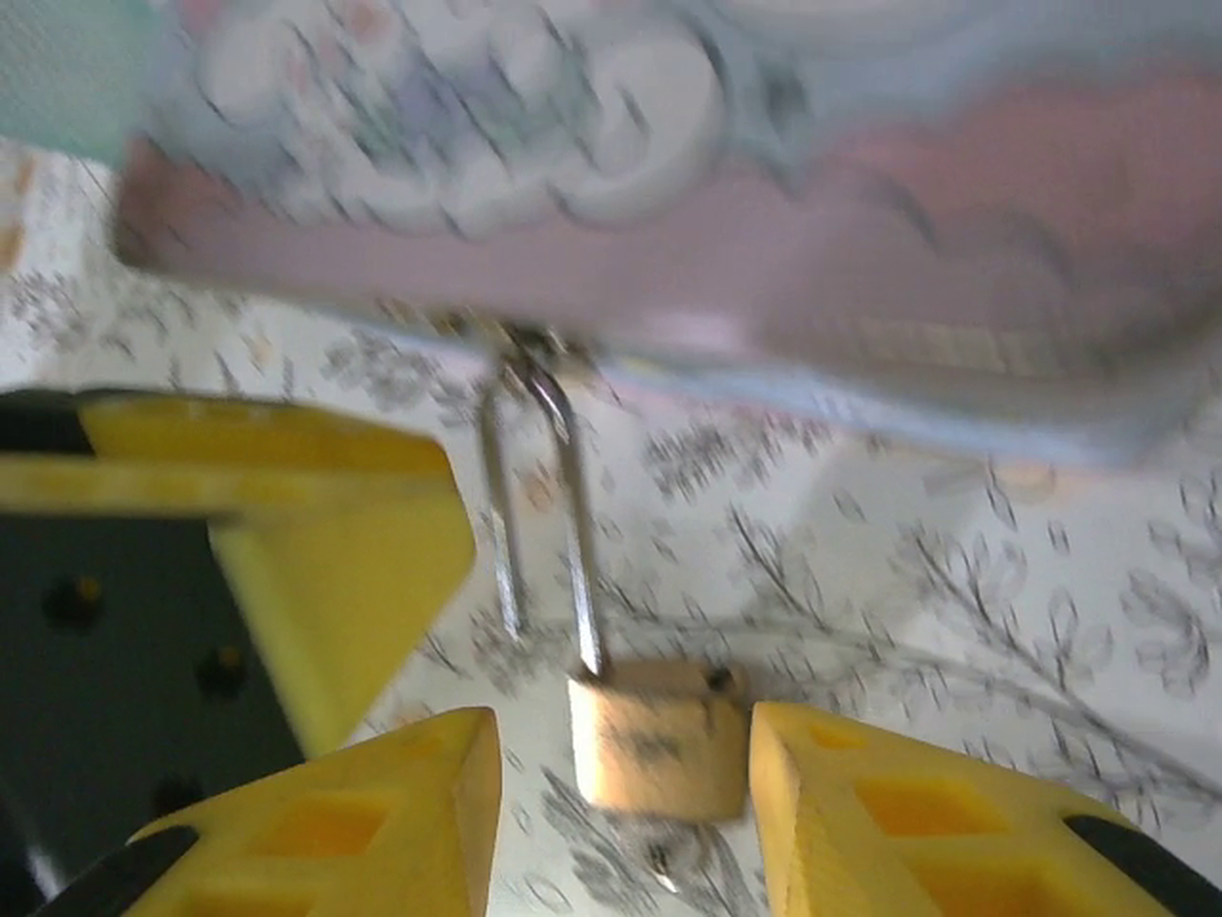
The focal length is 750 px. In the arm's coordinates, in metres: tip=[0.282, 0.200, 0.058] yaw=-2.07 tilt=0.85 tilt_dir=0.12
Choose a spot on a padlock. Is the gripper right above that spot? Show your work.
Padlock: pixel (659, 725)
Spot straight below the gripper: (731, 715)
Offset right in the image ≈ -0.012 m
Offset up in the image ≈ -0.002 m
Image right, in the arm's axes = (cos(yaw), sin(yaw)) = (cos(-2.07), sin(-2.07)) = (-0.479, -0.878)
Image up, in the arm's axes = (-sin(yaw), cos(yaw)) = (0.878, -0.479)
Move = offset right · image right + offset up · image up = -0.012 · (-0.479, -0.878) + (-0.002) · (0.878, -0.479) = (0.004, 0.011) m
Target = tip + move = (0.282, 0.200) + (0.004, 0.011) = (0.286, 0.211) m
Length of the move = √(0.004² + 0.011²) = 0.012 m
Lined up (within 0.02 m)? 0.012 < 0.02, so yes
